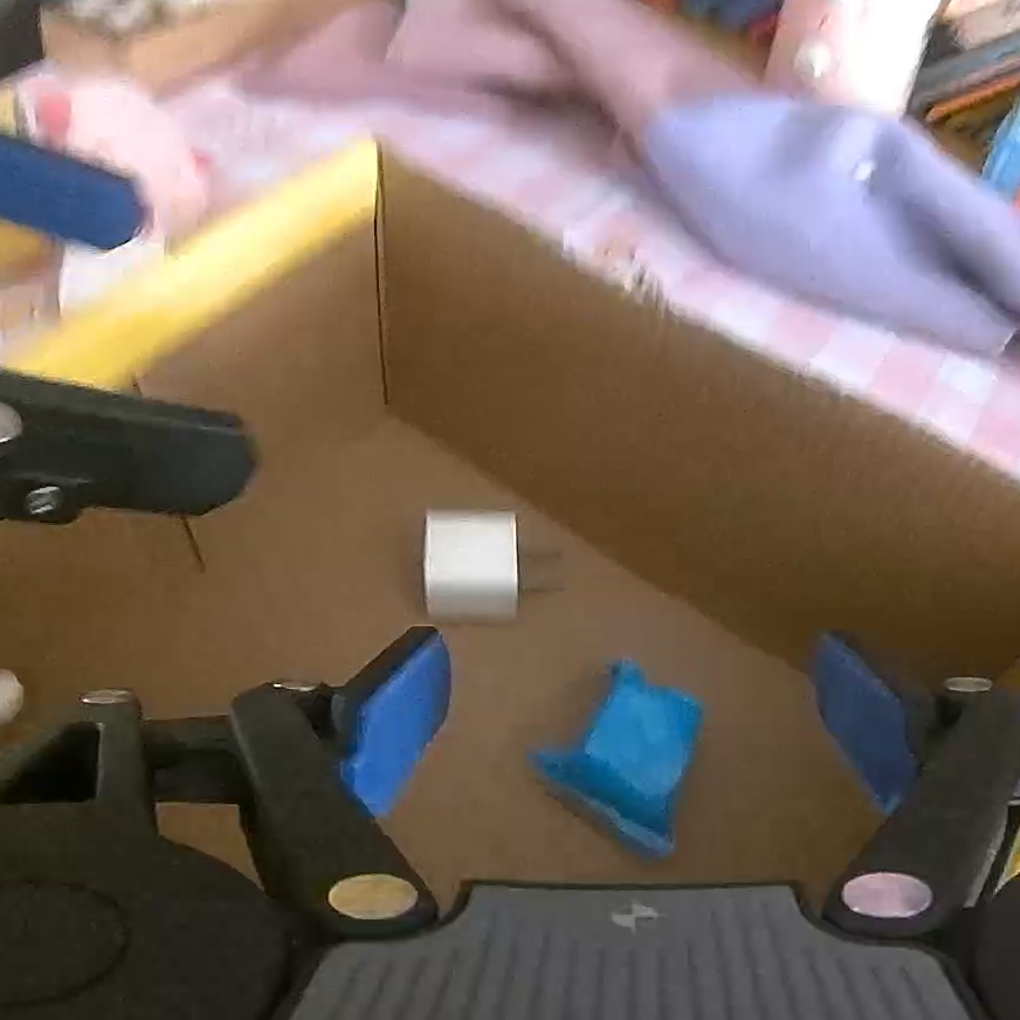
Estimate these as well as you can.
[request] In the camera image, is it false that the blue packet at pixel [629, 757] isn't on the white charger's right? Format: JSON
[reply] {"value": "yes"}
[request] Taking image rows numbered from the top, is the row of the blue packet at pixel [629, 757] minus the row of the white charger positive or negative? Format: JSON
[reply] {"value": "positive"}
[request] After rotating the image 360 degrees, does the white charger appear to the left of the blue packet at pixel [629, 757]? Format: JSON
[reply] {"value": "yes"}
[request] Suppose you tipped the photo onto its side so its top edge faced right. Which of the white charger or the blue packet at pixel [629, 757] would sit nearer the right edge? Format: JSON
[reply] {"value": "the white charger"}
